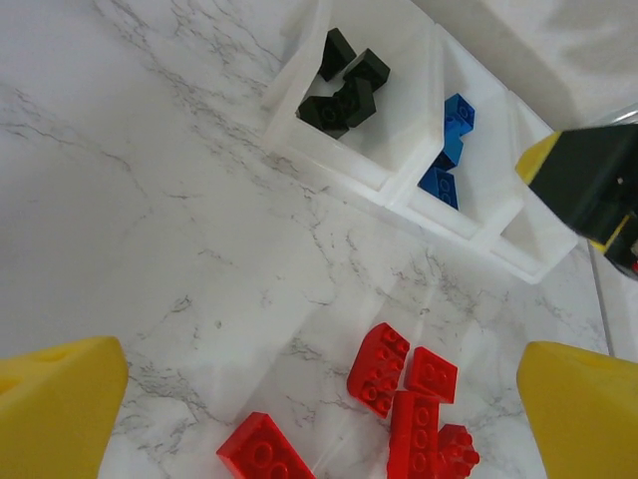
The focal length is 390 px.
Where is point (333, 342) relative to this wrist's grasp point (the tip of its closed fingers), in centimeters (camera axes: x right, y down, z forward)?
(1.1, 5.0, 20.2)

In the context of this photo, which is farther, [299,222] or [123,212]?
[299,222]

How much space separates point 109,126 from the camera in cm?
24.2

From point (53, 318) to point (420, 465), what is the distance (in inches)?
10.38

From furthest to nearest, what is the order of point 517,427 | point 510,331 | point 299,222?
point 510,331
point 517,427
point 299,222

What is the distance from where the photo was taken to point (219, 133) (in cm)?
28.8

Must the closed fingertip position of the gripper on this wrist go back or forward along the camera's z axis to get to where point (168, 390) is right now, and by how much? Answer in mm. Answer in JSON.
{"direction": "forward", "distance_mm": 127}

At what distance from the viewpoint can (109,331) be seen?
8.37 inches

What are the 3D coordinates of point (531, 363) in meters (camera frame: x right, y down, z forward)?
(0.051, 0.030, 0.093)

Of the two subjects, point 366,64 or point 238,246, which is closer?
point 238,246

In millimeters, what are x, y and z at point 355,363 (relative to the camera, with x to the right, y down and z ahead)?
(29, 97, 301)

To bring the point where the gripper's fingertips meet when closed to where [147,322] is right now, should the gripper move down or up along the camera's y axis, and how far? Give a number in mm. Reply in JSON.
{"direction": "down", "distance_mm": 20}

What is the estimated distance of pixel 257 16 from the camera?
34.2 cm

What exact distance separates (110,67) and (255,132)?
106 mm

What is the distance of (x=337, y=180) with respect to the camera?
0.307 metres

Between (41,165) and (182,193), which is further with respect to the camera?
(182,193)

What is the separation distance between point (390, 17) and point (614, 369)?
14.04 inches

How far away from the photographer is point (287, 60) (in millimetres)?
336

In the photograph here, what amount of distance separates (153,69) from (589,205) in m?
0.284

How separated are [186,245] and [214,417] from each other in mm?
106

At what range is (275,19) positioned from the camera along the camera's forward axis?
1.164ft

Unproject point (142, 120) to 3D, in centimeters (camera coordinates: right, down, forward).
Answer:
(-11.6, -7.7, 25.5)

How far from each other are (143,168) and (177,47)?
0.342 feet

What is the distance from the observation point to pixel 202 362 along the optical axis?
0.778 ft

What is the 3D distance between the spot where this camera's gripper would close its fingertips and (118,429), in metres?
0.167

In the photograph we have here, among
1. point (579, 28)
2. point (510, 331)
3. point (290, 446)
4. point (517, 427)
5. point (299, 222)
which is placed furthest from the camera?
point (579, 28)

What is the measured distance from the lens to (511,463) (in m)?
0.382
